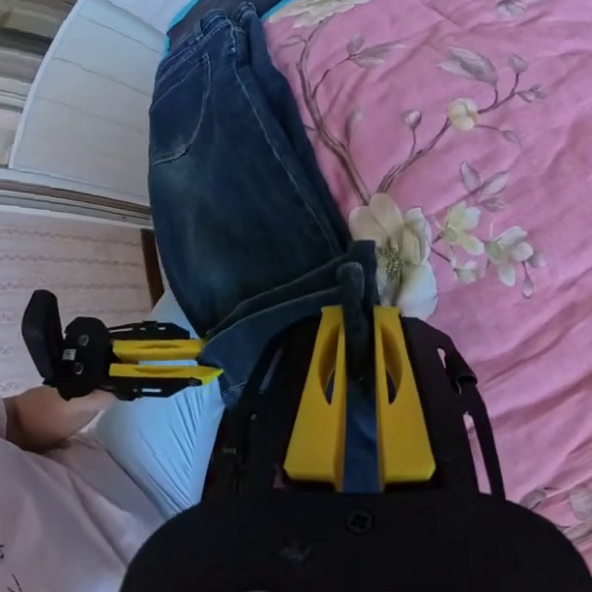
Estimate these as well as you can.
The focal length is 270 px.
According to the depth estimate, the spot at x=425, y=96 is 22.1 cm from the camera.
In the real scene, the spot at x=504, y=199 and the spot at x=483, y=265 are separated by 6.5 cm, point to point.
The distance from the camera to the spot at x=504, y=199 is 18.3 cm.
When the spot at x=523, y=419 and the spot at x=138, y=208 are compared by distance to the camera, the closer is the spot at x=523, y=419.
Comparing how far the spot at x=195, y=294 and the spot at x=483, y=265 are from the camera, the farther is the spot at x=195, y=294.
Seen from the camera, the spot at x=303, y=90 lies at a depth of 30.8 cm.
